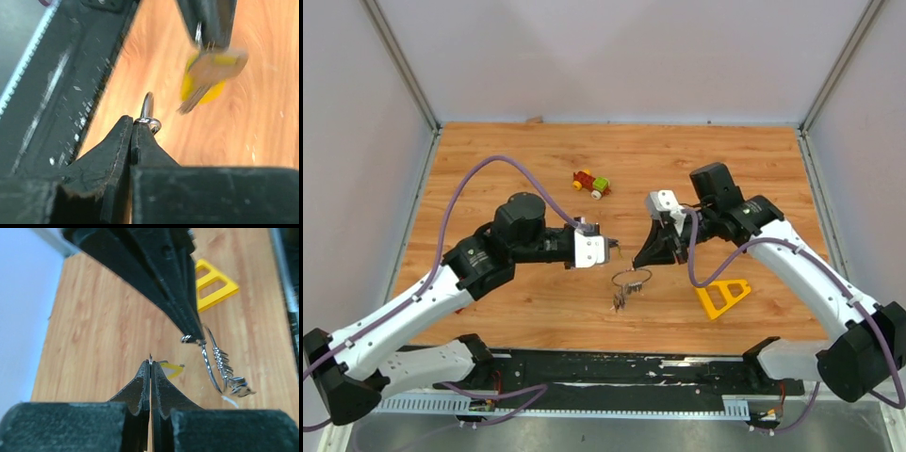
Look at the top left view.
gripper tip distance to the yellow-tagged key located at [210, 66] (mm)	49
